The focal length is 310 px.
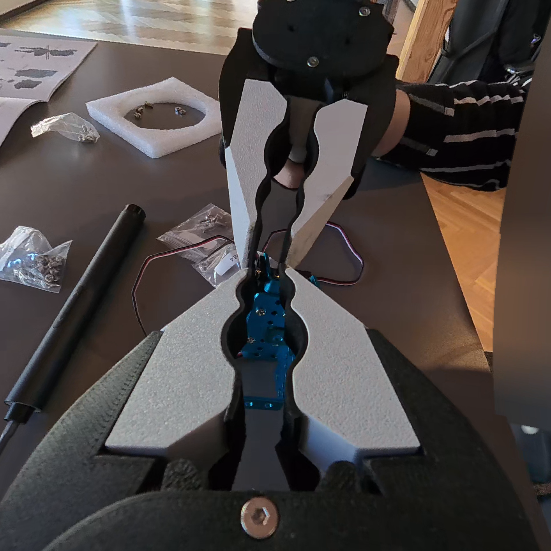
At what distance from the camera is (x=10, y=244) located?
0.705 ft

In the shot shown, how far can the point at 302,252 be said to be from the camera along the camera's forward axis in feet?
0.53

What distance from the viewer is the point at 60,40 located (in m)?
0.50

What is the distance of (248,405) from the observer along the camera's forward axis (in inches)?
6.14

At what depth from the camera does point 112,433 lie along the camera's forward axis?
6.4 centimetres

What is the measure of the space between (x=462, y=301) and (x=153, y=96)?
1.288ft

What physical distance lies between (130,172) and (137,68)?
255 mm

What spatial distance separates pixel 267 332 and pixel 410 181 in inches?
9.95

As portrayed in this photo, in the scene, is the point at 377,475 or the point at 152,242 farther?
the point at 152,242

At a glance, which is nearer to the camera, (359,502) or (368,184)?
(359,502)

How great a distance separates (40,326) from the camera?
0.19 metres

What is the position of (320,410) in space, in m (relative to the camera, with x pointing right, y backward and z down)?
(0.010, -0.069, 0.031)

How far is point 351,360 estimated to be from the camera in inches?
3.28

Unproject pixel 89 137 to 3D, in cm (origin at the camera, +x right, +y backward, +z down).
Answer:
(-18.4, -31.9, -13.5)

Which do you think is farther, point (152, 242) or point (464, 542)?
point (152, 242)

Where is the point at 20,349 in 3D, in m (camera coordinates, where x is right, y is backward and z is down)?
(-0.146, -0.175, 0.043)

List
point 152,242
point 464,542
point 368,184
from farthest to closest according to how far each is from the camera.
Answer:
point 368,184
point 152,242
point 464,542

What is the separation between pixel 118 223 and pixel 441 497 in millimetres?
240

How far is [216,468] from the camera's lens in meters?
0.14

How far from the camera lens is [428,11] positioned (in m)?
1.93

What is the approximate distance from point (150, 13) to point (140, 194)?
5.60 metres

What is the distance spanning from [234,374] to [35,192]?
28.4 cm

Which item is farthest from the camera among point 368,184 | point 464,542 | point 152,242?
point 368,184
